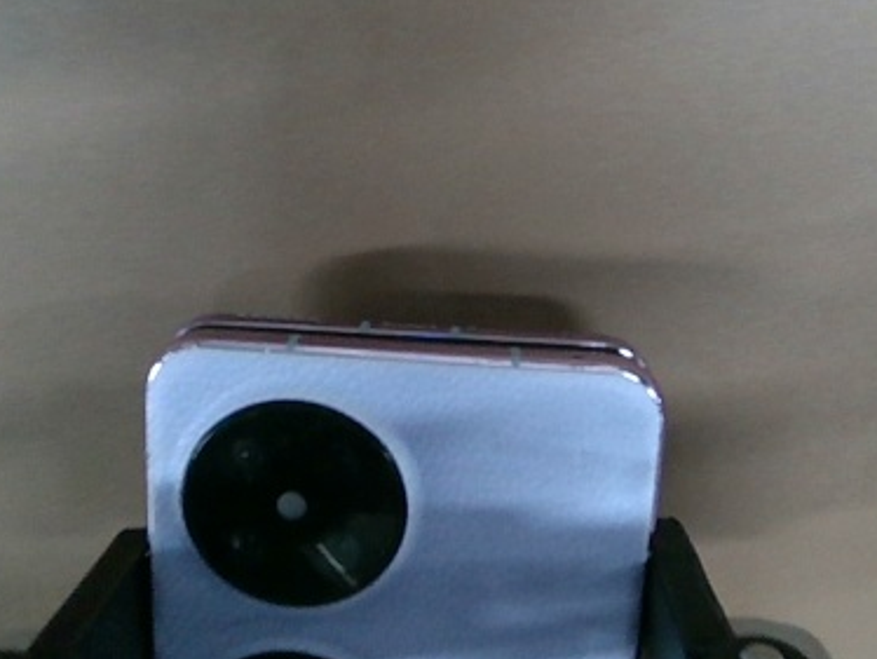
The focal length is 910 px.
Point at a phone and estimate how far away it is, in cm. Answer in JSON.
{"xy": [399, 519], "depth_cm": 13.1}
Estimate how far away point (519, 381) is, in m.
0.13
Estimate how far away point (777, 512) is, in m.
0.17
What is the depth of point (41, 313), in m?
0.16
